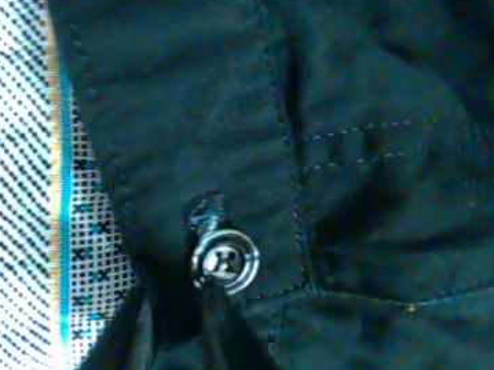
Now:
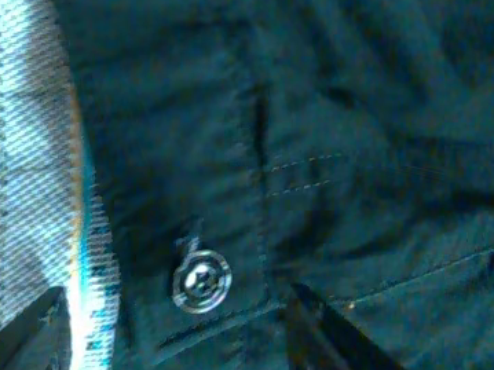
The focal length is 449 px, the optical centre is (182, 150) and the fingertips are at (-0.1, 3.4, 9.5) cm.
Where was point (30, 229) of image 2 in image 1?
[3, 204]
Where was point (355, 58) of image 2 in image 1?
[412, 4]
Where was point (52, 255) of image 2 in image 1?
[29, 233]
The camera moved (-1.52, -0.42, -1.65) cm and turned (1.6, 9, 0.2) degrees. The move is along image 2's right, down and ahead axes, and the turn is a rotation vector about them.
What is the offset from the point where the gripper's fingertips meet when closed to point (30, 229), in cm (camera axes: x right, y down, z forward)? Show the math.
Match in image 1: (3, 204)
Lens distortion: small
Corrected for the turn = (3, 204) rotated by (-1.6, -9, -0.2) degrees = (-86, 223)
Disparity in x = -86 − 30 = -116 px
Pixels from centre = -86 − 182 = -268 px
Depth = (focal length × move right − pixels from centre × move ahead) ÷ disparity = (449 × (-1.52) − (-268) × (-1.65)) ÷ (-116) = (-682.48 − 442.2) ÷ (-116) = -1124.68 ÷ (-116) = 9.7 cm
Right of the camera = (x − centre x) × depth ÷ focal length = (30 − 182) × 9.7 ÷ 449 = -3.3 cm
Down from the camera = (y − centre y) × depth ÷ focal length = (229 − 150) × 9.7 ÷ 449 = 1.7 cm
Offset = (right, down, depth) − fingertips = (-3.3, 1.7, 9.7) − (-0.1, 3.4, 9.5) = (-3.2, -1.7, 0.2) cm
Between the fingers? maybe
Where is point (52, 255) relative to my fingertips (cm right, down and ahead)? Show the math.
Match in image 1: (29, 233)
Lens distortion: small
Corrected for the turn = (29, 233) rotated by (-1.6, -9, -0.2) degrees = (-56, 253)
Disparity in x = -56 − 52 = -108 px
Pixels from centre = -56 − 182 = -238 px
Depth = (focal length × move right − pixels from centre × move ahead) ÷ disparity = (449 × (-1.52) − (-238) × (-1.65)) ÷ (-108) = (-682.48 − 392.7) ÷ (-108) = -1075.18 ÷ (-108) = 10.0 cm
Right of the camera = (x − centre x) × depth ÷ focal length = (52 − 182) × 10.0 ÷ 449 = -2.9 cm
Down from the camera = (y − centre y) × depth ÷ focal length = (255 − 150) × 10.0 ÷ 449 = 2.3 cm
Offset = (right, down, depth) − fingertips = (-2.9, 2.3, 10.0) − (-0.1, 3.4, 9.5) = (-2.8, -1.1, 0.5) cm
Between the fingers? maybe
